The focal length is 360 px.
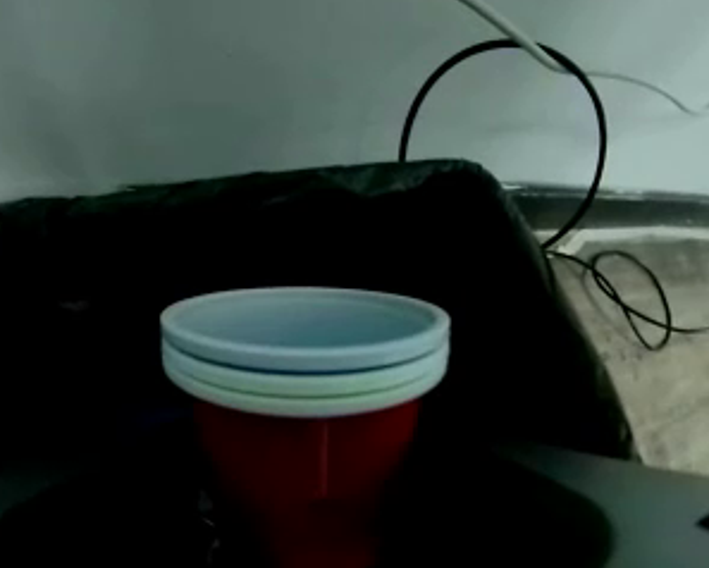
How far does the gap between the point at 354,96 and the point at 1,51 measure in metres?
0.285

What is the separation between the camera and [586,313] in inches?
20.70

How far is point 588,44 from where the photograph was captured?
260 mm

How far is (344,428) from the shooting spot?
0.070 m

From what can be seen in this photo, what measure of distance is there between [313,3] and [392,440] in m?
0.259

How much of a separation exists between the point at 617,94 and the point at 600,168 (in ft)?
0.463

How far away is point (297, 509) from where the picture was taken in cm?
7.6

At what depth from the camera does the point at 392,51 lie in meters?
0.251

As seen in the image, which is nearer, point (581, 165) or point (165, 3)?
point (165, 3)

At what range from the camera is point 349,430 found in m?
0.071

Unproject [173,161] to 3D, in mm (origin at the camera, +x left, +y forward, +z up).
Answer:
(174, 309, 118)

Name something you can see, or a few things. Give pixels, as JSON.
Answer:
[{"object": "cable", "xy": [490, 46]}]

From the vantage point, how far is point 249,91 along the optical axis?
259mm

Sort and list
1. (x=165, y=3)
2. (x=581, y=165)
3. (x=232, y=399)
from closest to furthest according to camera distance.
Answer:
1. (x=232, y=399)
2. (x=165, y=3)
3. (x=581, y=165)

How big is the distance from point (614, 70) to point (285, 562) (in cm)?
44.4

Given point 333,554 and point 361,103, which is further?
point 361,103

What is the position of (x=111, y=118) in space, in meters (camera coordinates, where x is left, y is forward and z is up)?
(0.203, 0.245, 0.139)

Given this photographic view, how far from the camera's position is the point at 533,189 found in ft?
1.491
